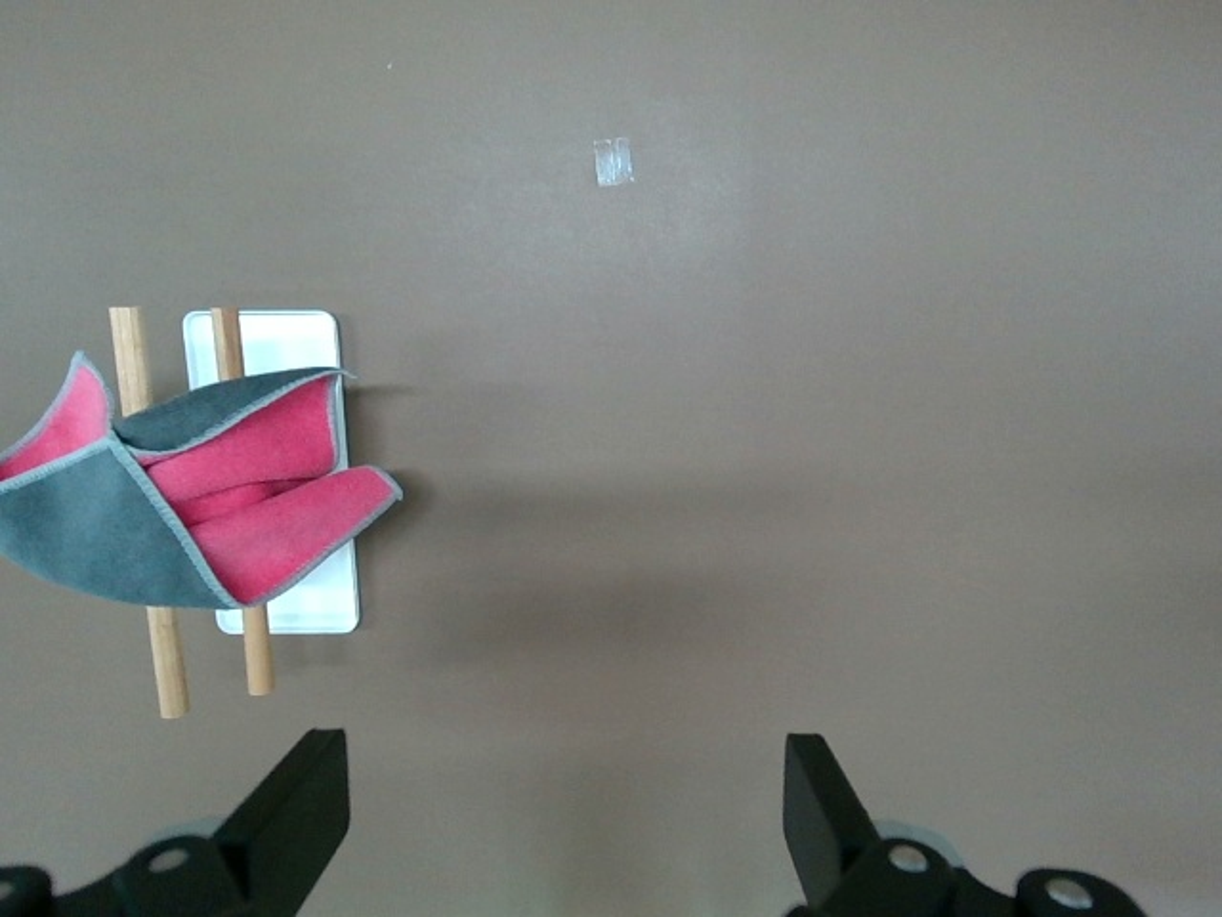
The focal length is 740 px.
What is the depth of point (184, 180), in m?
0.500
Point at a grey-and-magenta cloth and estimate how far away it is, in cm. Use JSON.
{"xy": [201, 501], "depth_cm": 41.4}
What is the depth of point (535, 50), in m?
0.489
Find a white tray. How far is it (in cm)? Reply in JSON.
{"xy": [281, 339], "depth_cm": 51.7}
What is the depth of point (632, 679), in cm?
57.6
